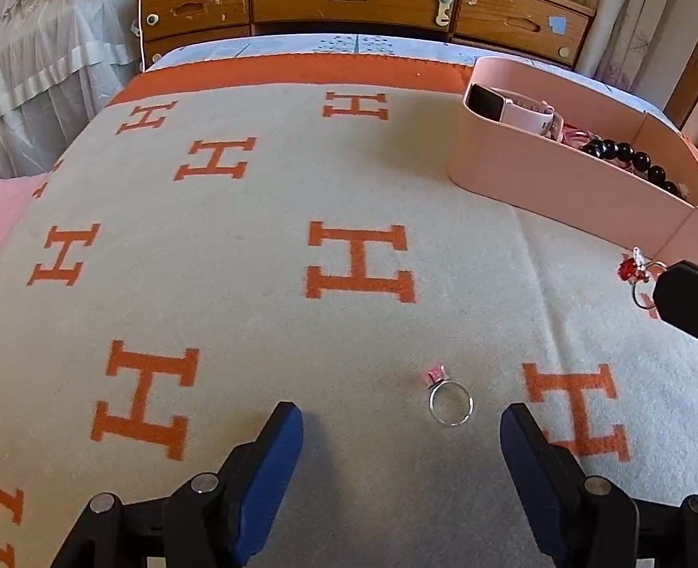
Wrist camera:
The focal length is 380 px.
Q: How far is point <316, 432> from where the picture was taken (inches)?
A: 4.8 inches
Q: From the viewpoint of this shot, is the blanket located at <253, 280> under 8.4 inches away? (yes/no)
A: Yes
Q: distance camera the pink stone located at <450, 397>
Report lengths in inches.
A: 5.1 inches
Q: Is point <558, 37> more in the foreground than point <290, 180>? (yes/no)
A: No
